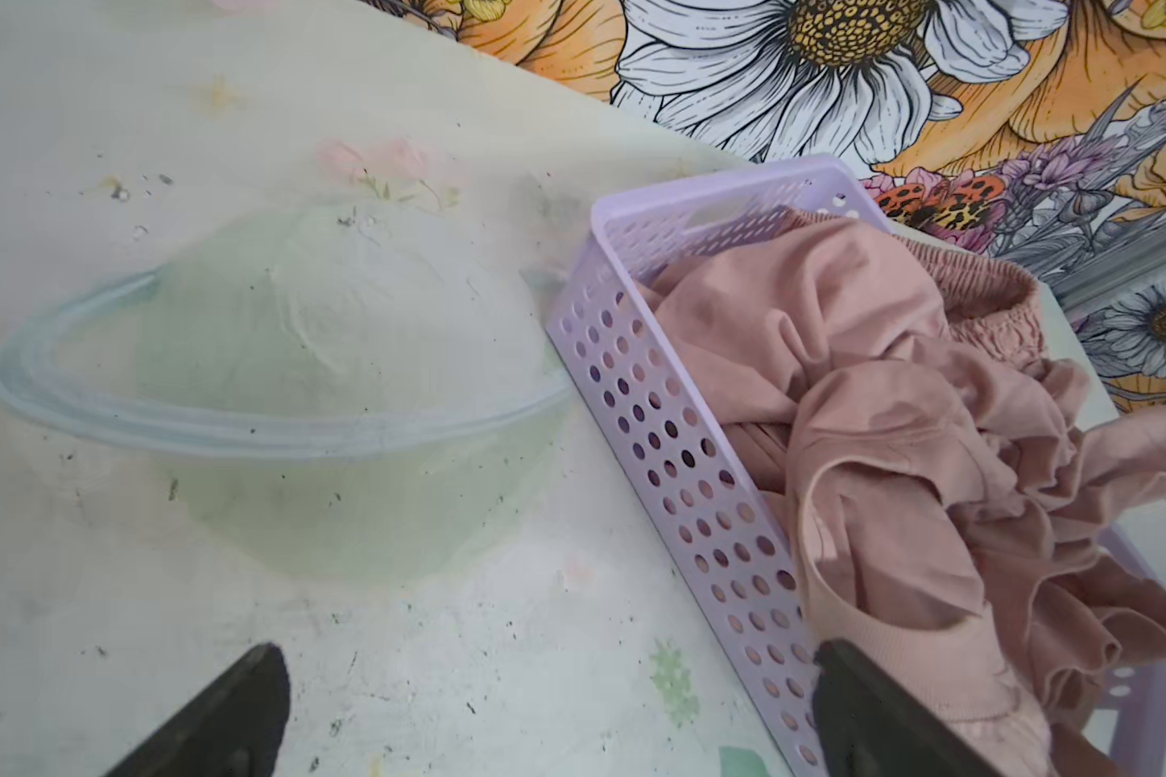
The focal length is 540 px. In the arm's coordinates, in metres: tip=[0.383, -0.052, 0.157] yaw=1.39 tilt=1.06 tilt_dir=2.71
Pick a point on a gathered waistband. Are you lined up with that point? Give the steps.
Gathered waistband: pixel (988, 295)
Going straight down, the gripper lands at: (394, 704)
Gap right in the picture ≈ 0.291 m
Gap up in the picture ≈ 0.189 m
Picture right, in the arm's axes = (cos(yaw), sin(yaw)) = (cos(1.39), sin(1.39)) = (0.180, 0.984)
Picture up, in the arm's axes = (-sin(yaw), cos(yaw)) = (-0.984, 0.180)
Move = gap right × picture right + gap up × picture up = 0.291 × (0.180, 0.984) + 0.189 × (-0.984, 0.180) = (-0.134, 0.320) m
New position = tip + move = (0.383, -0.052) + (-0.134, 0.320) = (0.249, 0.268) m
Distance to move = √((-0.134)² + 0.320²) = 0.347 m
Lined up (within 0.02 m)? 0.347 ≥ 0.02, so no
